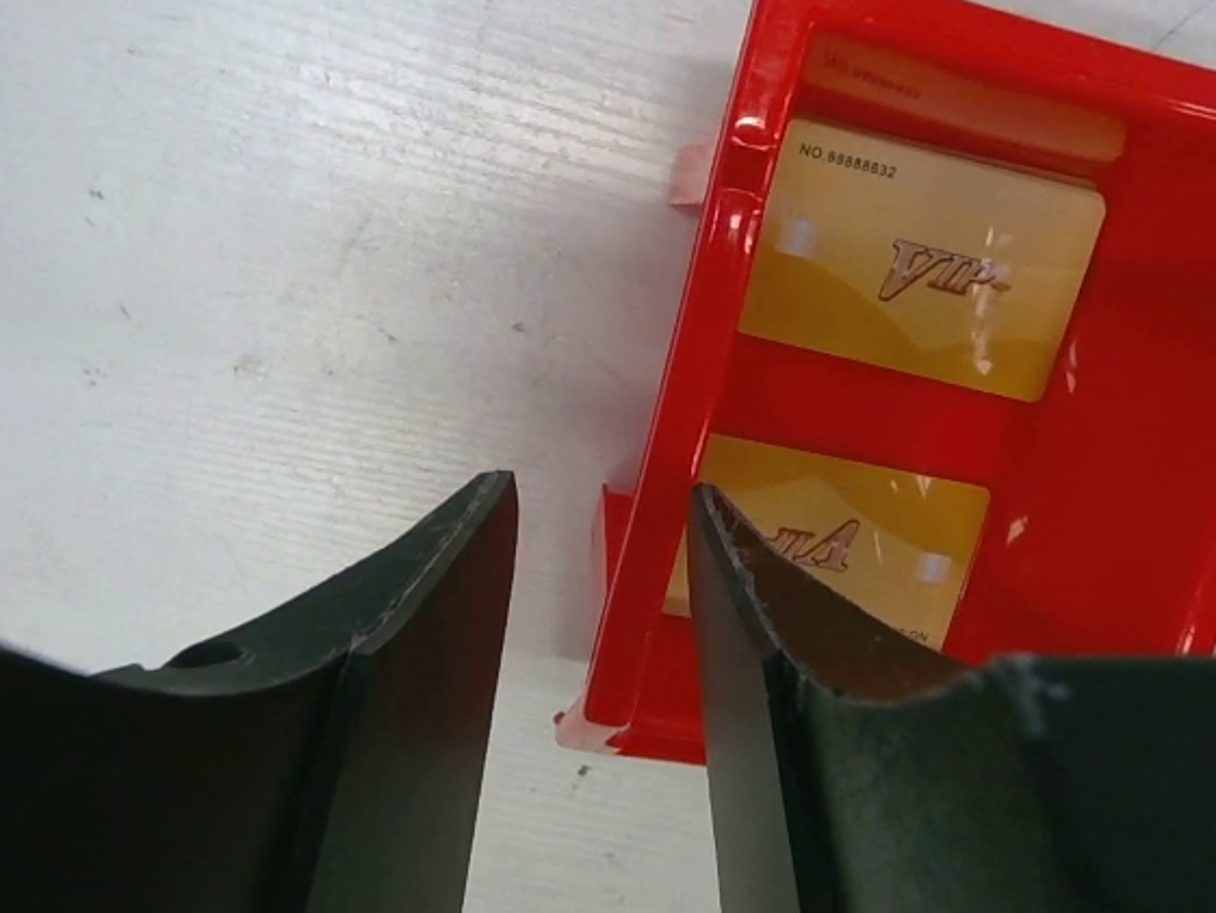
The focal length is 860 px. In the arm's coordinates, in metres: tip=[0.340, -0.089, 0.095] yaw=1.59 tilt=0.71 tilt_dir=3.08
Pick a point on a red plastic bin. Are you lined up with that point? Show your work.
Red plastic bin: at (1139, 478)
Spot straight below the gripper: (591, 411)
Gap right in the image ≈ 0.120 m
Gap up in the image ≈ -0.005 m
Image right, in the arm's axes = (cos(yaw), sin(yaw)) = (cos(1.59), sin(1.59)) = (-0.019, 1.000)
Image up, in the arm's axes = (-sin(yaw), cos(yaw)) = (-1.000, -0.019)
Move = gap right × image right + gap up × image up = 0.120 × (-0.019, 1.000) + (-0.005) × (-1.000, -0.019) = (0.003, 0.120) m
New position = tip + move = (0.340, -0.089) + (0.003, 0.120) = (0.343, 0.031) m
Length of the move = √(0.003² + 0.120²) = 0.120 m
Lined up (within 0.02 m)? 0.120 ≥ 0.02, so no
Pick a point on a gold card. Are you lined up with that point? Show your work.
Gold card: at (913, 261)
Spot straight below the gripper: (591, 411)
Gap right in the image ≈ 0.080 m
Gap up in the image ≈ 0.040 m
Image right, in the arm's axes = (cos(yaw), sin(yaw)) = (cos(1.59), sin(1.59)) = (-0.019, 1.000)
Image up, in the arm's axes = (-sin(yaw), cos(yaw)) = (-1.000, -0.019)
Move = gap right × image right + gap up × image up = 0.080 × (-0.019, 1.000) + 0.040 × (-1.000, -0.019) = (-0.042, 0.079) m
New position = tip + move = (0.340, -0.089) + (-0.042, 0.079) = (0.298, -0.010) m
Length of the move = √((-0.042)² + 0.079²) = 0.089 m
Lined up (within 0.02 m)? 0.089 ≥ 0.02, so no
